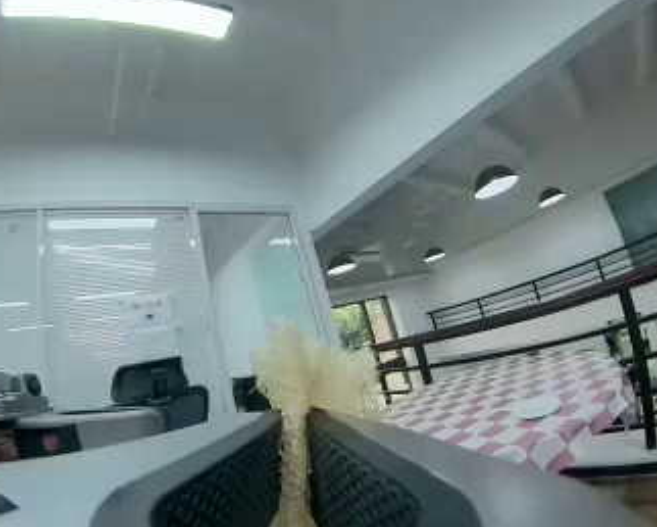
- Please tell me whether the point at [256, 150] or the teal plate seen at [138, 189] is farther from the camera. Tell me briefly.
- I don't see a teal plate.
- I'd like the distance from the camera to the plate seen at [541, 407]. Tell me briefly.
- It's about 0.82 m away.
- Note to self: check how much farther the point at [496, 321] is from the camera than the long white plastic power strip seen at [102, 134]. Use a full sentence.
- I'd need a view that shows the long white plastic power strip, and this one doesn't.
